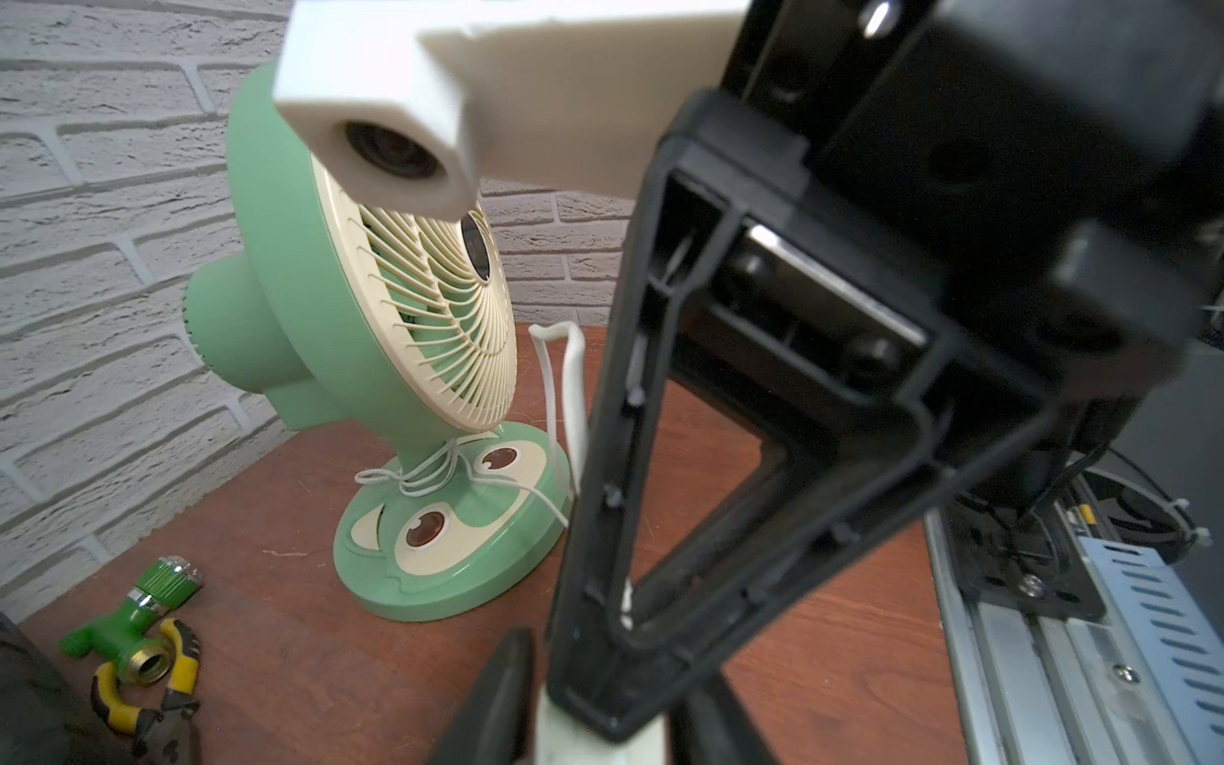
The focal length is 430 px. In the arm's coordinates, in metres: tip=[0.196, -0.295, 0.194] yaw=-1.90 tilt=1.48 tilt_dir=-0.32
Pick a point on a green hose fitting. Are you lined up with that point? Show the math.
Green hose fitting: pixel (142, 657)
Spot straight below the gripper: (604, 632)
Gap right in the picture ~ -0.348 m
Gap up in the picture ~ 0.108 m (as if seen from straight overhead; perspective puts the point's pixel below the landing spot)
Picture right, in the arm's axes = (cos(yaw), sin(yaw)) = (cos(-1.90), sin(-1.90)) = (-0.323, -0.946)
Picture up, in the arm's axes = (-sin(yaw), cos(yaw)) = (0.946, -0.323)
Move = gap right * picture right + gap up * picture up = -0.348 * (-0.323, -0.946) + 0.108 * (0.946, -0.323) = (0.215, 0.294) m
Goal = tip + move = (0.196, -0.295) + (0.215, 0.294) = (0.411, -0.001) m
Distance to move = sqrt(0.215**2 + 0.294**2) = 0.364 m
Lined up (within 0.02 m)? 0.364 >= 0.02, so no
